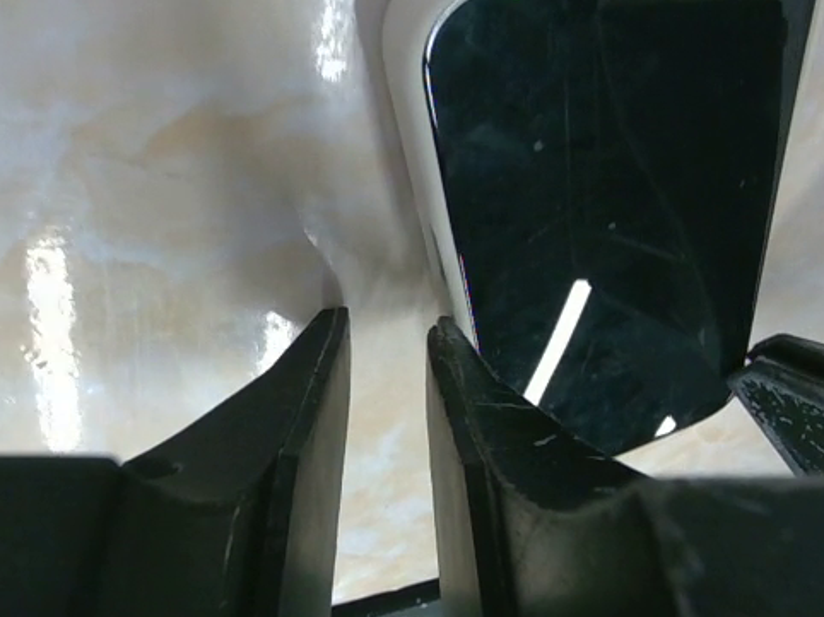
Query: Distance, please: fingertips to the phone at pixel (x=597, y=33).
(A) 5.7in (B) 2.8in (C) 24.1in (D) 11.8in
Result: B
